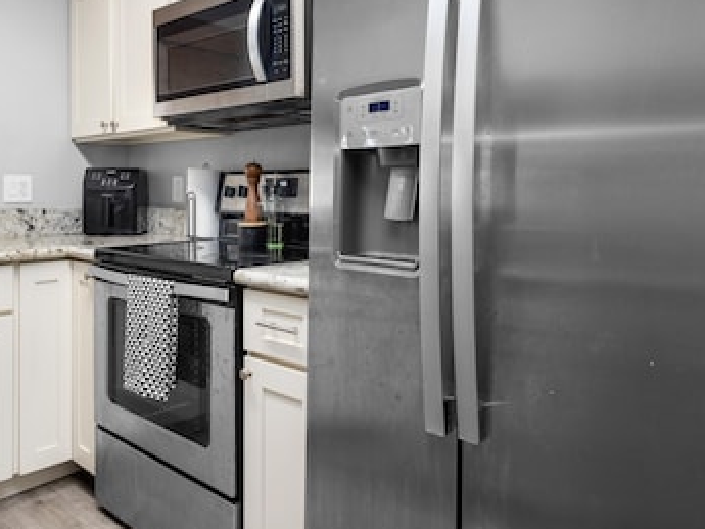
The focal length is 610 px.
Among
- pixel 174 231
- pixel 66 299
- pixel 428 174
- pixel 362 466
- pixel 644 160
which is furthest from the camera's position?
pixel 174 231

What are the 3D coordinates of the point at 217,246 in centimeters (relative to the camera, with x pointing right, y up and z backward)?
(-49, 7, -218)

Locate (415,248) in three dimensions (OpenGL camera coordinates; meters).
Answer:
(0.11, 0.03, -1.13)

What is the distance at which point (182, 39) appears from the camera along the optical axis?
207cm

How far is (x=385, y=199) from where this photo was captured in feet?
3.86

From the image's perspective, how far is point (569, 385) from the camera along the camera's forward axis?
944mm

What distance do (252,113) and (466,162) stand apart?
1.27m

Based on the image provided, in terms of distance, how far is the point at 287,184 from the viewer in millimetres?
2204

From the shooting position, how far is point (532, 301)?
3.15ft

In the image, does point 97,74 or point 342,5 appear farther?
point 97,74

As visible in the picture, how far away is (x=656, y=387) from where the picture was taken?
2.87ft

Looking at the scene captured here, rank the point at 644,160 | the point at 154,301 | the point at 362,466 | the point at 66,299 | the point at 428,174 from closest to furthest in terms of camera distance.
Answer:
the point at 644,160, the point at 428,174, the point at 362,466, the point at 154,301, the point at 66,299

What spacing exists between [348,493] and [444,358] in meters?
0.41

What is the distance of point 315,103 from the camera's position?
1.24 metres

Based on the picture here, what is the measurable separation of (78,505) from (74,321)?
2.14ft

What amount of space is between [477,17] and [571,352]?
0.51 metres

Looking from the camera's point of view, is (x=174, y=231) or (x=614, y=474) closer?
(x=614, y=474)

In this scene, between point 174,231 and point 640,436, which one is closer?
point 640,436

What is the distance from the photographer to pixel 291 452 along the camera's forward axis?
60.9 inches

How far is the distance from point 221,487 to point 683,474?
1.17 metres

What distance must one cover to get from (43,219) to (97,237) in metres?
0.36

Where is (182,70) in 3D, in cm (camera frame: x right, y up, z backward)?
(-61, 70, -208)

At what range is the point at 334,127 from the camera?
1.21m
